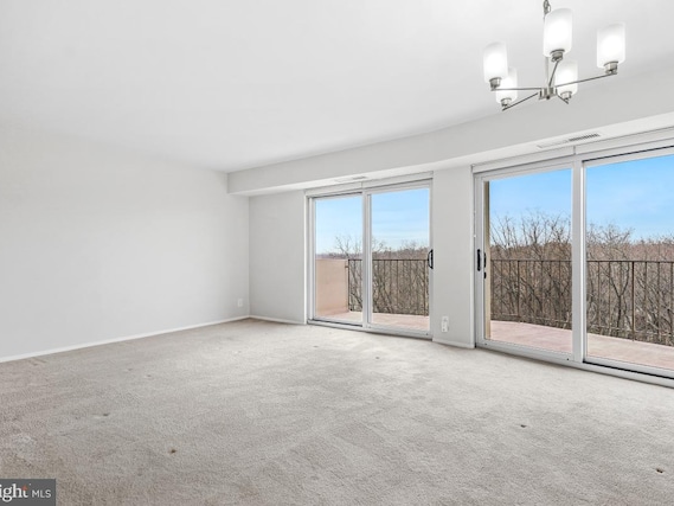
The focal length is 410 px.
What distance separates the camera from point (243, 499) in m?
1.90

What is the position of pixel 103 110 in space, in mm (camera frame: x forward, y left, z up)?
(3846, 2147, 1311)

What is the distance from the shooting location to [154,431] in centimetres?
262

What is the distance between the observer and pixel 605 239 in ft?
13.0

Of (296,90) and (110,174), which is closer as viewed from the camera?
(296,90)

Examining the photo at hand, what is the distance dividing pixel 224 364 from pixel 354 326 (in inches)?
86.7

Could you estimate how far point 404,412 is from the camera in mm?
2840

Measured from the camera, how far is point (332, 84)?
10.4 ft

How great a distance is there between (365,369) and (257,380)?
3.34ft

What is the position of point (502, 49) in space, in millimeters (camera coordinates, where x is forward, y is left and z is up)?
(2030, -843, 1032)

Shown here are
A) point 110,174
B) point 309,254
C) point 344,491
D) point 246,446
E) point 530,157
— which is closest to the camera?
point 344,491

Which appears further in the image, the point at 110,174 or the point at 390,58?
the point at 110,174

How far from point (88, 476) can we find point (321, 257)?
4.56 metres

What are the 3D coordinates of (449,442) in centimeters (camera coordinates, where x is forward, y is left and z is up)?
(239, -67, -113)

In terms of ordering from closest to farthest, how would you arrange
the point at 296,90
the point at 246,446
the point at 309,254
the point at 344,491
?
the point at 344,491
the point at 246,446
the point at 296,90
the point at 309,254

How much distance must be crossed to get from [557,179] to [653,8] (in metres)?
2.19

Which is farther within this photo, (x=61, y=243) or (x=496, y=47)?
(x=61, y=243)

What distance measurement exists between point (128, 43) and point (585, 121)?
11.2ft

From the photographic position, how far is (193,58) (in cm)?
279

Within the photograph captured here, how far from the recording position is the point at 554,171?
160 inches

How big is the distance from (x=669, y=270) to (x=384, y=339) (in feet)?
10.2

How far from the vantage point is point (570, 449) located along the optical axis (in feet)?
7.43

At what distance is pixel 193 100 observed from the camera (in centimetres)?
354
